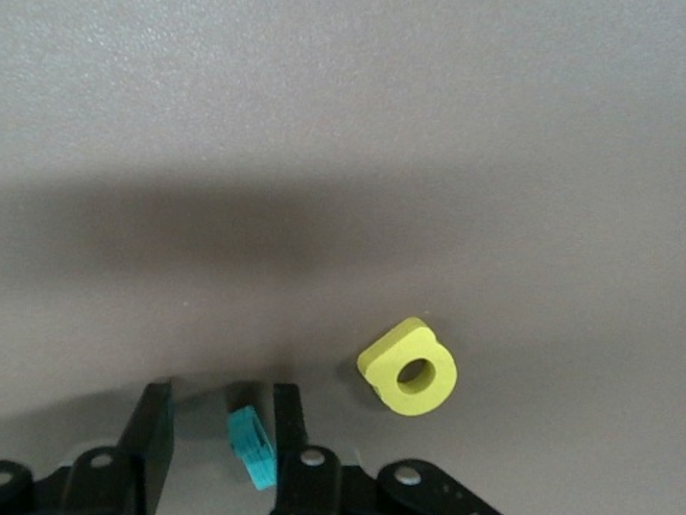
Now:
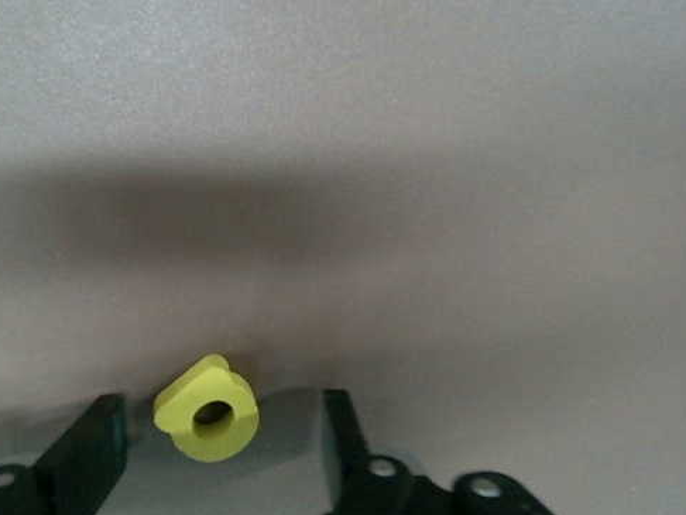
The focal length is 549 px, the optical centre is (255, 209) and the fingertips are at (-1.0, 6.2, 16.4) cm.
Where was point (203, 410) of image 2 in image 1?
[407, 367]
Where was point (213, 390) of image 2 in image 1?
[419, 348]
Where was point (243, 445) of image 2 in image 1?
[440, 401]
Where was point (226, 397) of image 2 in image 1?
[429, 355]
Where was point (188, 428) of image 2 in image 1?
[394, 383]
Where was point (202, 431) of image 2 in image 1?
[402, 387]
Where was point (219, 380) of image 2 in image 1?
[425, 339]
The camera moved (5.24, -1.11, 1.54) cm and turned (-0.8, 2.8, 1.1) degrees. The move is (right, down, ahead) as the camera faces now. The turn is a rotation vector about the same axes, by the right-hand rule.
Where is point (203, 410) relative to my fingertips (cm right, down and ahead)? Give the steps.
In image 1: (407, 367)
Lens distortion: small
Corrected for the turn = (407, 367) rotated by (0.8, -2.8, -1.1) degrees = (381, 354)
Disparity in x = 381 - 203 = 178 px
Pixels from centre = 381 - 255 = 126 px
Depth = (focal length · move right - pixels from centre · move ahead) / disparity = (549 · 5.24 - 126 · 1.54) / 178 = (2876.76 - 194.04) / 178 = 2682.72 / 178 = 15.1 cm
Right of the camera = (x - centre x) · depth / focal length = (203 - 255) · 15.1 / 549 = -1.4 cm
Down from the camera = (y - centre y) · depth / focal length = (410 - 209) · 15.1 / 549 = 5.5 cm
From the fingertips = (right, down, depth) - fingertips = (-1.4, 5.5, 15.1) - (-1.0, 6.2, 16.4) = (-0.4, -0.7, -1.3) cm
Is that point where the fingertips would close? yes
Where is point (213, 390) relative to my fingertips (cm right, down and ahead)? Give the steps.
In image 1: (419, 348)
Lens distortion: small
Corrected for the turn = (419, 348) rotated by (0.8, -2.8, -1.1) degrees = (392, 335)
Disparity in x = 392 - 213 = 179 px
Pixels from centre = 392 - 255 = 137 px
Depth = (focal length · move right - pixels from centre · move ahead) / disparity = (549 · 5.24 - 137 · 1.54) / 179 = (2876.76 - 210.98) / 179 = 2665.78 / 179 = 14.9 cm
Right of the camera = (x - centre x) · depth / focal length = (213 - 255) · 14.9 / 549 = -1.1 cm
Down from the camera = (y - centre y) · depth / focal length = (390 - 209) · 14.9 / 549 = 4.9 cm
From the fingertips = (right, down, depth) - fingertips = (-1.1, 4.9, 14.9) - (-1.0, 6.2, 16.4) = (-0.1, -1.3, -1.5) cm
Is that point where the fingertips would close? maybe
